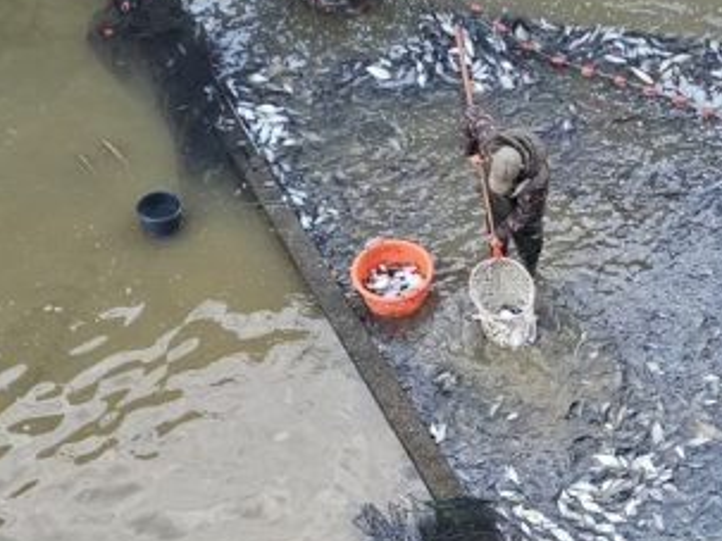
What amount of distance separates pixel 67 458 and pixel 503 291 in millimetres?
2294

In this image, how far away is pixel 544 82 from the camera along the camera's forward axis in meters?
8.89

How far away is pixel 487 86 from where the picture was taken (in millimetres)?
8903

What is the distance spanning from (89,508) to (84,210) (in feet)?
6.74

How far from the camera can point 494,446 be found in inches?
276

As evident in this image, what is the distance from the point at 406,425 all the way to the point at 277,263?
1.44 m

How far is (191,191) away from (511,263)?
216 centimetres

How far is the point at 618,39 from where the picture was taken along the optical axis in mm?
9099

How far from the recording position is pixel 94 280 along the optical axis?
8163mm

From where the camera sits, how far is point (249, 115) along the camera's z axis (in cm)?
882

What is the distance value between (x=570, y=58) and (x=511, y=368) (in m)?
2.51

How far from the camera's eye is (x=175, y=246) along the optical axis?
325 inches

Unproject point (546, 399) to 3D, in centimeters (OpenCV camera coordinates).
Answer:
(93, 64, 717)

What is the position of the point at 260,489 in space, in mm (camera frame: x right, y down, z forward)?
(-476, 1060, 7043)

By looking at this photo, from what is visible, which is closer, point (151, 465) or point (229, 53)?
point (151, 465)

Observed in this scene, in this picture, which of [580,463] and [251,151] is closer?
[580,463]

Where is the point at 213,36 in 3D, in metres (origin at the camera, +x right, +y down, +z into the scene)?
(-0.88, -1.43, 9.38)

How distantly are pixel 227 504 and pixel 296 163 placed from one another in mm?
2340

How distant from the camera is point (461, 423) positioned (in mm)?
7154

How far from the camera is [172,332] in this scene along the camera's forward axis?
25.8ft

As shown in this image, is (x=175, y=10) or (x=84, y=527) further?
(x=175, y=10)
